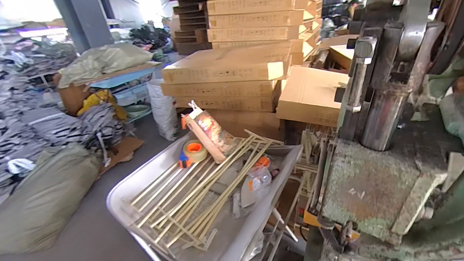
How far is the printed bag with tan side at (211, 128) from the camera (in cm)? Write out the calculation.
Opposite edges: (188, 103), (234, 149)
Physical size ≈ 35.4 cm
Size in pixels = √((234 - 188)² + (149 - 103)²) = 65 px
Focal length ≈ 200 px
Depth = focal length × physical size / size in pixels = 200 × 35.4 / 65 = 108.9 cm
